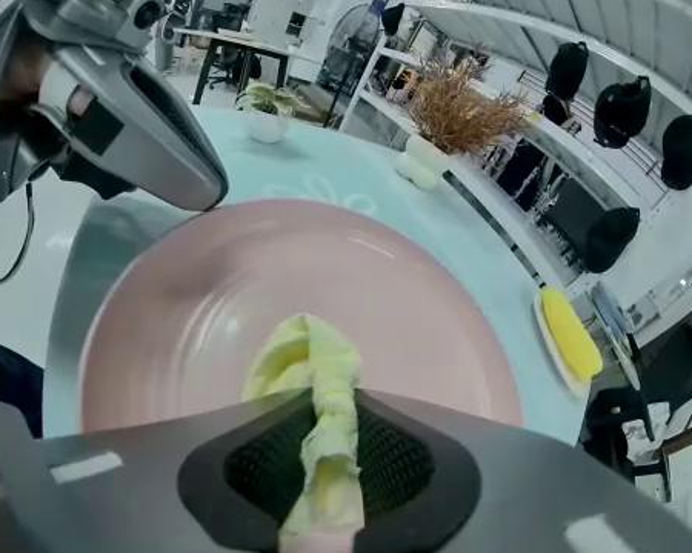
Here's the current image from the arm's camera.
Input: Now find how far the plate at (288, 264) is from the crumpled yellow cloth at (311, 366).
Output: about 77 millimetres
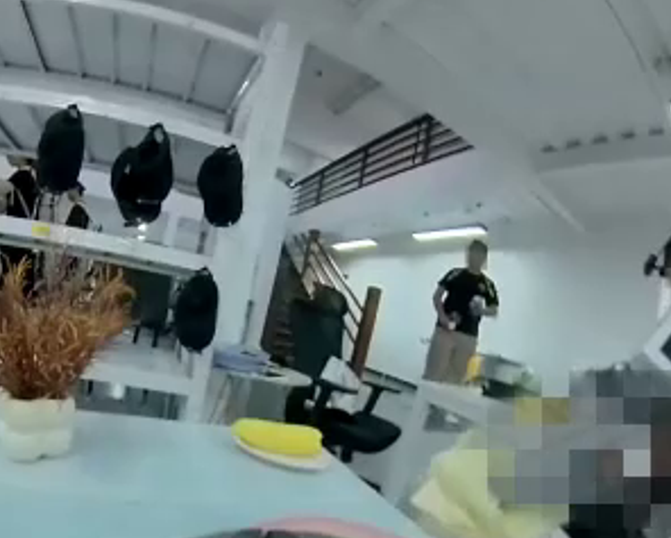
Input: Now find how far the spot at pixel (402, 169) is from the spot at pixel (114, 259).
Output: about 3831 millimetres
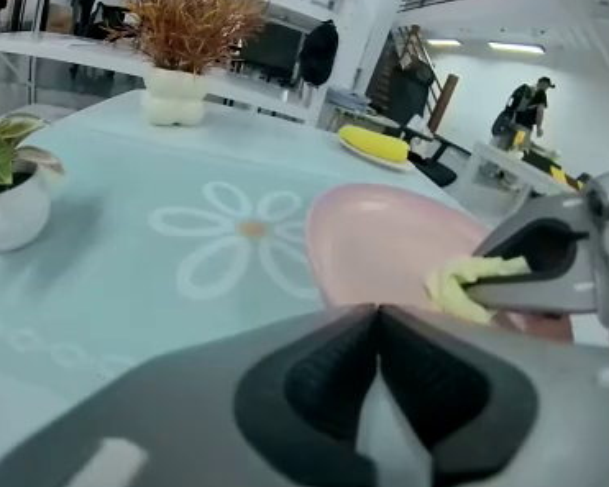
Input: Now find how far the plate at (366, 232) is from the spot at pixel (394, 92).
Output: about 1484 millimetres
